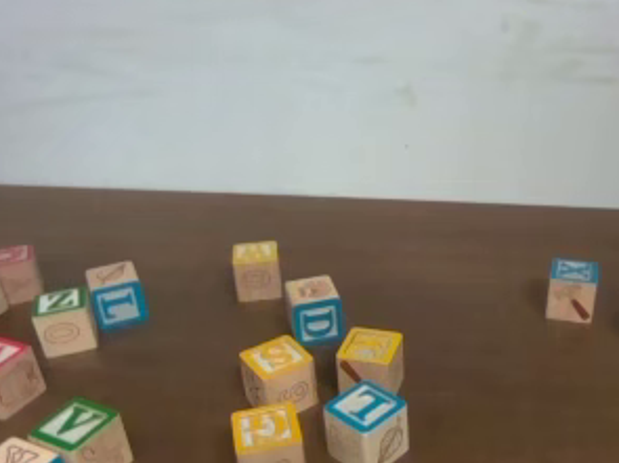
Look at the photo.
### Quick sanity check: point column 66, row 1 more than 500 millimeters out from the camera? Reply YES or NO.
YES

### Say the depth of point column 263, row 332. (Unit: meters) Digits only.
0.453

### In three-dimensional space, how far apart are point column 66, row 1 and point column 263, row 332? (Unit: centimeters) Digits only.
36.2

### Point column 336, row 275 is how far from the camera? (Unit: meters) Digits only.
0.514

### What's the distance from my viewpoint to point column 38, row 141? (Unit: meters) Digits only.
0.705

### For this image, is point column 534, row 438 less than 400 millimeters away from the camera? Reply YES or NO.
YES

